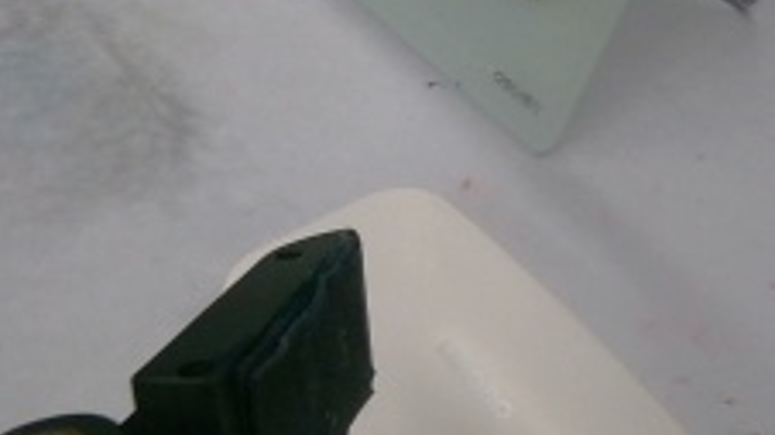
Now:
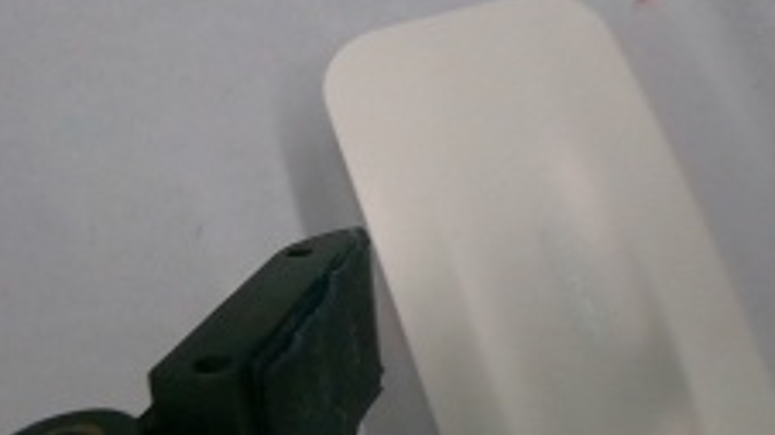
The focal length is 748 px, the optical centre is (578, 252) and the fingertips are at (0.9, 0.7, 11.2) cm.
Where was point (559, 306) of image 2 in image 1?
[467, 394]
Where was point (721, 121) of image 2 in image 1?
[559, 251]
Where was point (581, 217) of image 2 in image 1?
[470, 328]
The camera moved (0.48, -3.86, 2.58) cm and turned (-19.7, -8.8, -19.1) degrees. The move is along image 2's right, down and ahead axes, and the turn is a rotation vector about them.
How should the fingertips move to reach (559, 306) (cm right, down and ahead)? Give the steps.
Match in image 1: (467, 394)
Lens distortion: small
Corrected for the turn = (467, 394) rotated by (19.7, 8.8, 19.1) degrees = (585, 114)
Parallax in y = 114 - 306 = -192 px
Pixels from centre = 114 - 252 = -138 px
Depth = (focal length · move down - pixels from centre · move ahead) / parallax = (748 · (-3.86) - (-138) · 2.58) / (-192) = (-2887.28 - (-356.04)) / (-192) = -2531.24 / (-192) = 13.2 cm
Right of the camera = (x - centre x) · depth / focal length = (559 - 578) · 13.2 / 748 = -0.3 cm
Down from the camera = (y - centre y) · depth / focal length = (306 - 252) · 13.2 / 748 = 1.0 cm
Offset = (right, down, depth) - fingertips = (-0.3, 1.0, 13.2) - (0.9, 0.7, 11.2) = (-1.2, 0.3, 2.0) cm
Between the fingers? no
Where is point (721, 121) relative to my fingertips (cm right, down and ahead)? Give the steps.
Match in image 1: (559, 251)
Lens distortion: small
Corrected for the turn = (559, 251) rotated by (19.7, 8.8, 19.1) degrees = (722, 0)
Parallax in y = 0 - 121 = -121 px
Pixels from centre = 0 - 252 = -252 px
Depth = (focal length · move down - pixels from centre · move ahead) / parallax = (748 · (-3.86) - (-252) · 2.58) / (-121) = (-2887.28 - (-650.16)) / (-121) = -2237.12 / (-121) = 18.5 cm
Right of the camera = (x - centre x) · depth / focal length = (721 - 578) · 18.5 / 748 = 3.5 cm
Down from the camera = (y - centre y) · depth / focal length = (121 - 252) · 18.5 / 748 = -3.2 cm
Offset = (right, down, depth) - fingertips = (3.5, -3.2, 18.5) - (0.9, 0.7, 11.2) = (2.6, -3.9, 7.3) cm
Between the fingers? no
